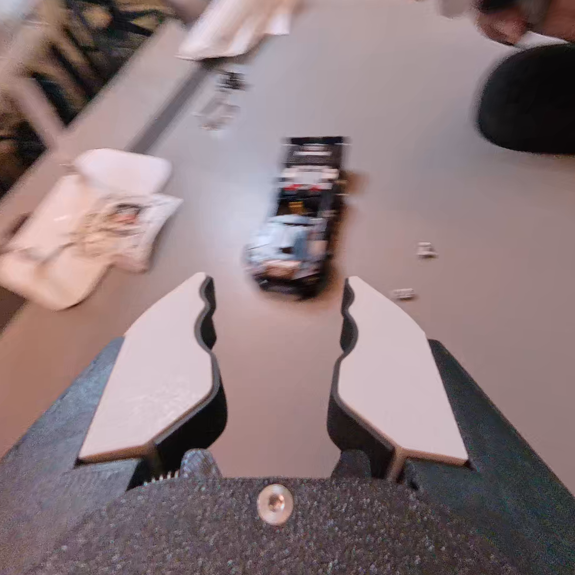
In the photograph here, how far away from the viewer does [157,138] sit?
426mm

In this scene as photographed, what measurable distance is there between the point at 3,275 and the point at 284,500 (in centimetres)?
48.7

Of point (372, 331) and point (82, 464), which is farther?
point (372, 331)

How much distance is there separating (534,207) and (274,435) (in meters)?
0.29

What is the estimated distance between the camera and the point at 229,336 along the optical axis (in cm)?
27.1

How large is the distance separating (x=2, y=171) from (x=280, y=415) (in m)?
2.55

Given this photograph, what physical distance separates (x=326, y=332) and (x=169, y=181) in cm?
28.3

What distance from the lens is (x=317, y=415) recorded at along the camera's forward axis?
22.6 centimetres

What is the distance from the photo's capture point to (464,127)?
1.019 ft

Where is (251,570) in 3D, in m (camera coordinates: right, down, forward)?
(-0.005, 0.040, 0.040)

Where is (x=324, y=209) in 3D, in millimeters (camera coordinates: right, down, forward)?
(34, -70, 275)

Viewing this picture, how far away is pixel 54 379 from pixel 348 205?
0.34m

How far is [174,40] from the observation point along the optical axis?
1.752 ft

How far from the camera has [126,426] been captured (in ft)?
0.20

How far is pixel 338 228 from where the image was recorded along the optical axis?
29.4cm

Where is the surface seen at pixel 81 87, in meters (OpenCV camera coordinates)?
(-1.169, -1.126, 1.712)

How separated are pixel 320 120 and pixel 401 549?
400 mm

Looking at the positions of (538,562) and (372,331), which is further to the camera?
(372,331)

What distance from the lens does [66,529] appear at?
4.6 cm

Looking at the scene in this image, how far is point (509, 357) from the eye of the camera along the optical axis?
0.21 metres
